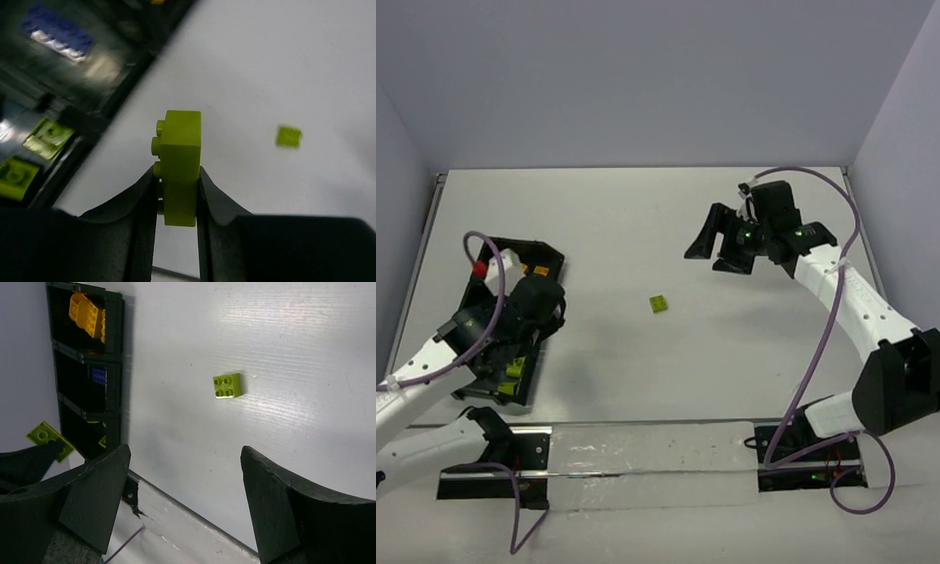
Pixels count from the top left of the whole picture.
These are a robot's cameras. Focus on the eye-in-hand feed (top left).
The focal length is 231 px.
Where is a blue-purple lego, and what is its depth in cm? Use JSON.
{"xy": [55, 36], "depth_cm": 23.8}
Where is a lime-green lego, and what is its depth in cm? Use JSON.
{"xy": [179, 159], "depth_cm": 10.8}
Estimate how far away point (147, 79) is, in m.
0.288
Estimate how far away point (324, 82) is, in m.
0.388
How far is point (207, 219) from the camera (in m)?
0.068
